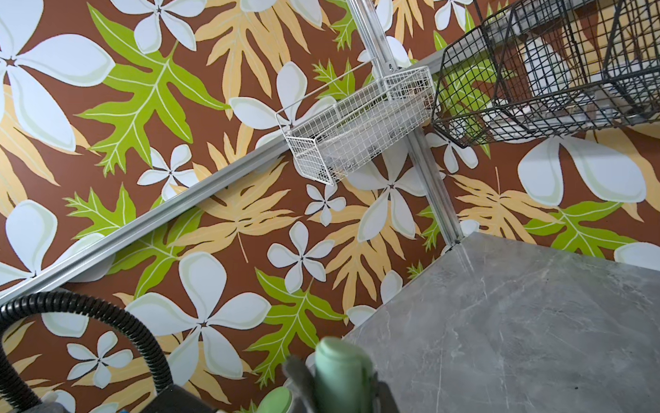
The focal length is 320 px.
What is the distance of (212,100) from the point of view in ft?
2.040

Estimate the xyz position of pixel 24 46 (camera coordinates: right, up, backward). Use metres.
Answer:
(-0.471, 0.230, -0.518)

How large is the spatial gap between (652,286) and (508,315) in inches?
7.45

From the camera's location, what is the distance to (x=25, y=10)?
516 millimetres

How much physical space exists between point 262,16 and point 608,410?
2.550ft

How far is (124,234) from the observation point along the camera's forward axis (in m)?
0.560

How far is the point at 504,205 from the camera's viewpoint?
65.3 cm

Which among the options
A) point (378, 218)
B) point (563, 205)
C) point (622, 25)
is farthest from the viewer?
point (378, 218)

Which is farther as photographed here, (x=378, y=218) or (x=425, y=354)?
(x=378, y=218)

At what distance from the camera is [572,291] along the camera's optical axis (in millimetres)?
492

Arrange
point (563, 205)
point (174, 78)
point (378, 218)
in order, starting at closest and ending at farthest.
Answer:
1. point (563, 205)
2. point (174, 78)
3. point (378, 218)

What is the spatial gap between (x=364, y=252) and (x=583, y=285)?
42.2cm

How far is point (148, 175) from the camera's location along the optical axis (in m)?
0.590

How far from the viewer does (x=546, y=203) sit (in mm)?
566

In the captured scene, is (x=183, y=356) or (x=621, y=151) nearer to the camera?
(x=621, y=151)

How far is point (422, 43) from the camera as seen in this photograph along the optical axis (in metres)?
0.627

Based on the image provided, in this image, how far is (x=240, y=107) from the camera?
64.1 cm

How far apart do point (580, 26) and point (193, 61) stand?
1.967ft

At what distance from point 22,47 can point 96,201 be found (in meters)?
0.238

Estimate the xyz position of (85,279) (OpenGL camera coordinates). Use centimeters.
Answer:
(-42.4, -12.1, -56.4)

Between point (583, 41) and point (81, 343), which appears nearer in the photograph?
point (583, 41)

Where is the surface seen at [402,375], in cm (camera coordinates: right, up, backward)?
(12.2, -26.8, -52.6)

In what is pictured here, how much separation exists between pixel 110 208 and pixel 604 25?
0.759 metres
